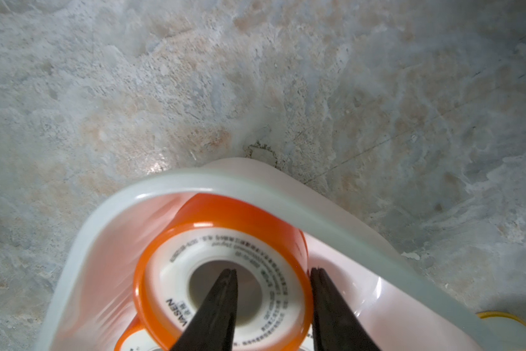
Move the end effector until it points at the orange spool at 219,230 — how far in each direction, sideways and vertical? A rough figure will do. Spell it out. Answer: left two centimetres, then up four centimetres
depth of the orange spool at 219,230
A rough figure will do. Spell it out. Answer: seven centimetres
